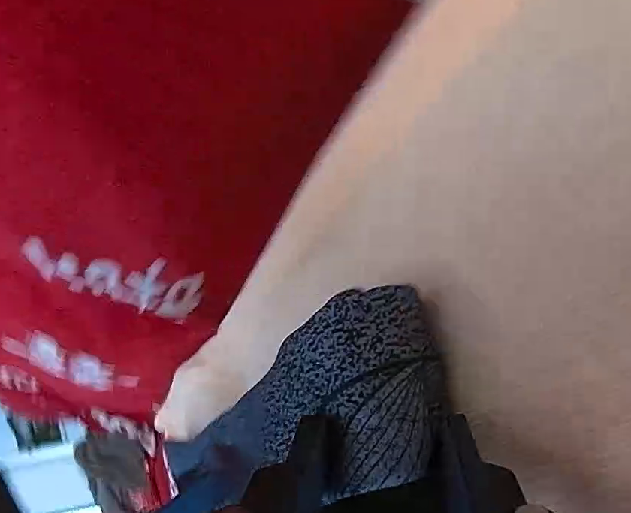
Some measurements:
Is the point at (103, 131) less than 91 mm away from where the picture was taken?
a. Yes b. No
b. No
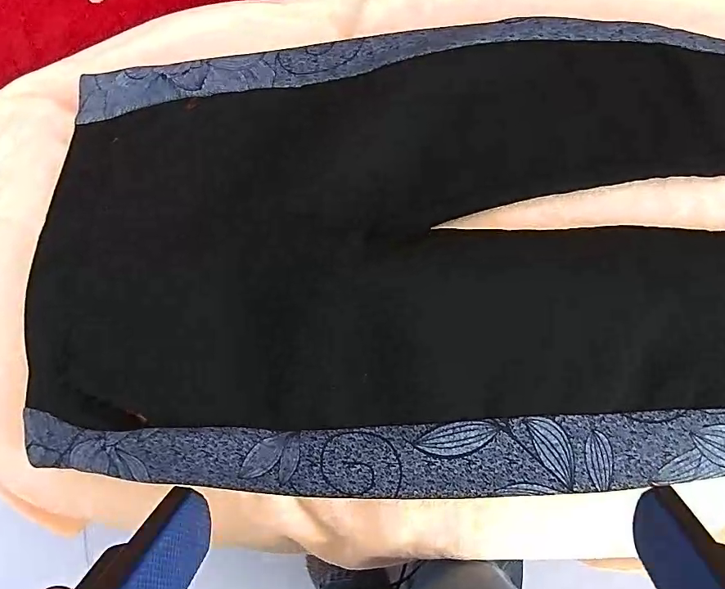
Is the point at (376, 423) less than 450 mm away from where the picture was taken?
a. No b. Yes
b. Yes
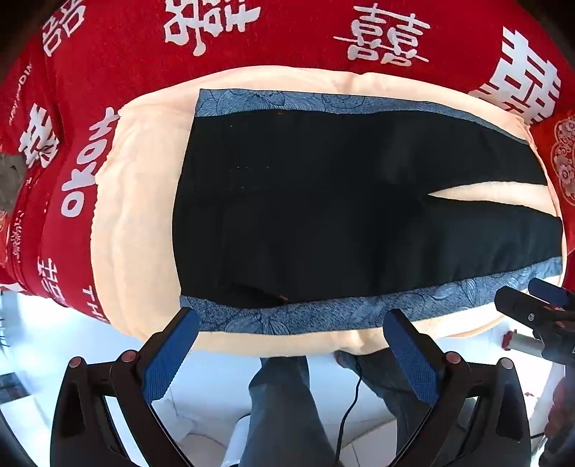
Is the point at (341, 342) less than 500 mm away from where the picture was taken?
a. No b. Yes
b. Yes
